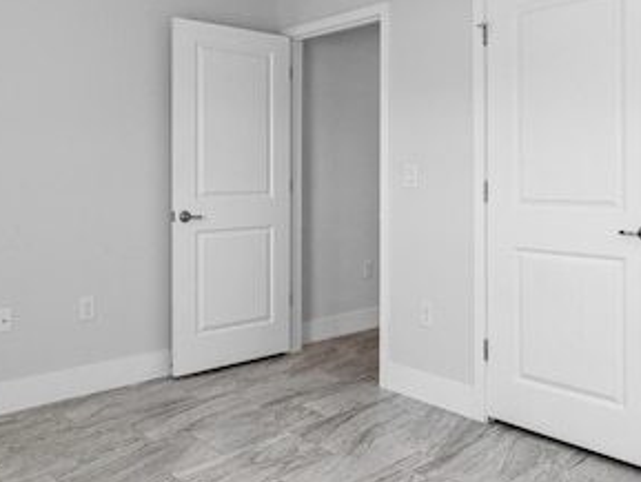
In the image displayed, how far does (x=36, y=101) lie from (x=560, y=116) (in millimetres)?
2607

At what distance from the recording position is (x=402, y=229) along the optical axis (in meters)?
3.47

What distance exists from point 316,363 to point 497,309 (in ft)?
4.80

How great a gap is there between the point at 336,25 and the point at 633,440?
2.71 m

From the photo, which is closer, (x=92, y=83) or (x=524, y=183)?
(x=524, y=183)

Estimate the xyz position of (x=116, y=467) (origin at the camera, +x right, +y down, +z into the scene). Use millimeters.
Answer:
(-842, 919, 2694)

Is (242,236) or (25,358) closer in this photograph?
(25,358)

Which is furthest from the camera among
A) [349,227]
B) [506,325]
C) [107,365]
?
[349,227]

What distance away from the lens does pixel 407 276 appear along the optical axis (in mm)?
3472

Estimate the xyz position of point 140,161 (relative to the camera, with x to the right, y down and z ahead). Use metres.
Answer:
(-1.06, -0.48, 3.68)

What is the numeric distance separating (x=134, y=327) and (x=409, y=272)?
163cm

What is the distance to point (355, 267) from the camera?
5009mm

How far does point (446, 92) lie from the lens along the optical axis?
10.4ft

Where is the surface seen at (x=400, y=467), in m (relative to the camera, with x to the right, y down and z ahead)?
(0.33, 0.92, 2.69)

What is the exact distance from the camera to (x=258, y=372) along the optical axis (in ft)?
13.0

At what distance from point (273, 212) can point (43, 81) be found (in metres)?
1.59

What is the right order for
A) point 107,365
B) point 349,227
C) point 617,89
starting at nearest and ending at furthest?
point 617,89 < point 107,365 < point 349,227

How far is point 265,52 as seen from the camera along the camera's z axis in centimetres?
396

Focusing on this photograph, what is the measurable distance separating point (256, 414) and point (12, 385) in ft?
4.14

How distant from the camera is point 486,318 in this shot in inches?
123

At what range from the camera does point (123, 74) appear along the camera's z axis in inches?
140

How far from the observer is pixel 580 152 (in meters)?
2.67

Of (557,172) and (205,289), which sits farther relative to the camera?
(205,289)
